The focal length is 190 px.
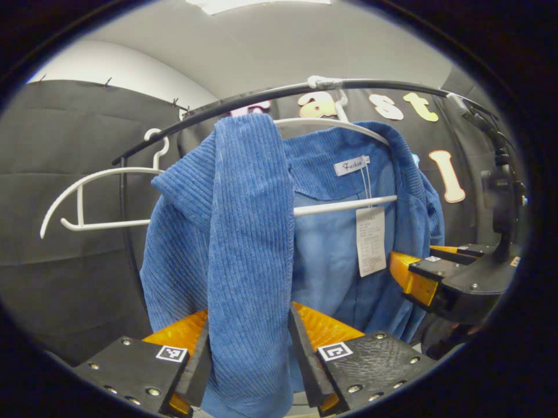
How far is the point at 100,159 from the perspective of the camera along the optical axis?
1.736 feet

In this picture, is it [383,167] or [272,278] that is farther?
[383,167]

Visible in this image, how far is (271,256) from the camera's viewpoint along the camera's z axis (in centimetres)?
10.4

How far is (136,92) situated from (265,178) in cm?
143.5

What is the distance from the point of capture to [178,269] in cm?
10.0

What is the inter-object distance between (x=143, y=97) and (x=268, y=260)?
1.447 meters

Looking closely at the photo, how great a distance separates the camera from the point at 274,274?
101 millimetres

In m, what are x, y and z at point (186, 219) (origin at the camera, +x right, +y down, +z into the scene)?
(-0.056, 0.007, 0.102)

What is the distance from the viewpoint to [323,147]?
208mm

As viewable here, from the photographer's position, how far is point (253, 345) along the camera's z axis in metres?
0.077

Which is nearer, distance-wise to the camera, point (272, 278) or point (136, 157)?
point (272, 278)

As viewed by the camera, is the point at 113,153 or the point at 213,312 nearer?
the point at 213,312

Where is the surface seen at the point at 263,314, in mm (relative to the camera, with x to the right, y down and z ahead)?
(-6, 66, 88)

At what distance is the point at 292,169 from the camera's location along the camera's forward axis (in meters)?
0.196

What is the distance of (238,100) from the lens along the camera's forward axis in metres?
0.225

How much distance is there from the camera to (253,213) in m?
0.102

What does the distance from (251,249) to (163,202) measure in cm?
6.4

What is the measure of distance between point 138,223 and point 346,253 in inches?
11.60

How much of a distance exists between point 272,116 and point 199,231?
3.358 ft

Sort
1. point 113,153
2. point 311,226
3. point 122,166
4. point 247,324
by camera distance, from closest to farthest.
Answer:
1. point 247,324
2. point 311,226
3. point 122,166
4. point 113,153

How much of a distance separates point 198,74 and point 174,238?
104.71 inches

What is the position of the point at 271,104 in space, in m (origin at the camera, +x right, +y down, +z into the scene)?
(-0.014, -0.702, 0.946)

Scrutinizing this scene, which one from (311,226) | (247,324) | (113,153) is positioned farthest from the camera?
(113,153)
